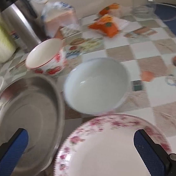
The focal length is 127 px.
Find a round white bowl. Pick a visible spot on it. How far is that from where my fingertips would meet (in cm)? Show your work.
Where the fingertips would meet: pixel (80, 127), depth: about 12.9 cm
Round white bowl: pixel (96, 85), depth: about 24.7 cm
Forward = object depth - fingertip depth = 24.7 - 12.9 = 11.8 cm
Right of the fingertips: about 3.0 cm
Down from the fingertips: about -5.0 cm
Total distance = sqrt(forward^2 + right^2 + down^2) = sqrt(11.8^2 + 3.0^2 + (-5.0)^2) = 13.2 cm
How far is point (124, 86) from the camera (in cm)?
19.9
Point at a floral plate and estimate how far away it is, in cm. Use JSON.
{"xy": [108, 163], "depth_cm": 17.5}
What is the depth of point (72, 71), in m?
0.241
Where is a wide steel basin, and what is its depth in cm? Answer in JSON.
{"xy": [28, 112], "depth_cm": 26.2}
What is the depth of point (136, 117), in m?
0.177
